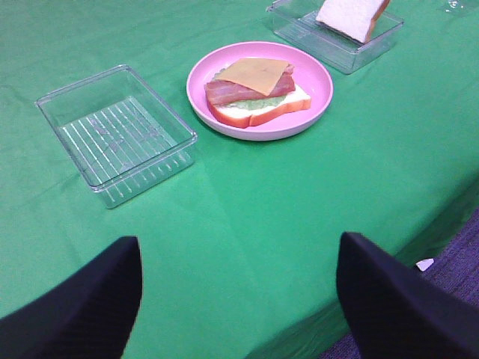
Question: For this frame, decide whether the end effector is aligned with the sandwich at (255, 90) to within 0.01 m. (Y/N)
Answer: N

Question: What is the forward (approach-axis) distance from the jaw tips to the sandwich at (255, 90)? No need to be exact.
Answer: 0.42 m

